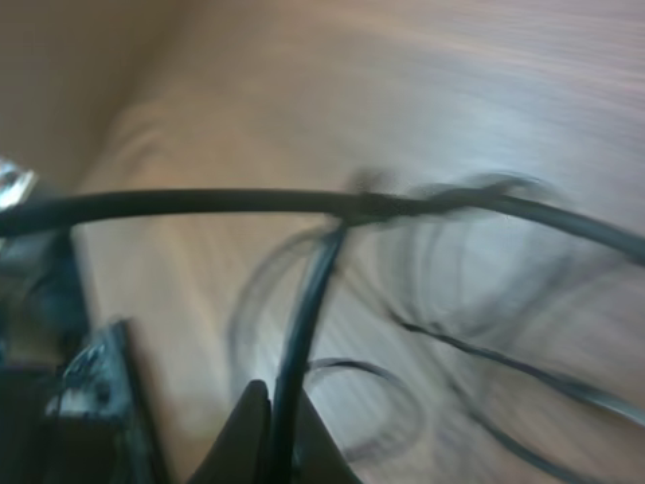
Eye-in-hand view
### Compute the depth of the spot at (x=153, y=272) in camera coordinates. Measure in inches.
Approx. 17.6 inches.

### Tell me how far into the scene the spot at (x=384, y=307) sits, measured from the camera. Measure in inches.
Approx. 10.1 inches.

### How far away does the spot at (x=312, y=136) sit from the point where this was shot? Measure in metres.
Approx. 0.351 metres.

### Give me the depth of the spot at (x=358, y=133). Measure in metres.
Approx. 0.318 metres.

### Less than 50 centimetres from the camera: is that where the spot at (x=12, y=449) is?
Yes.

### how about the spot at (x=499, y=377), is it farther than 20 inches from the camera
No.

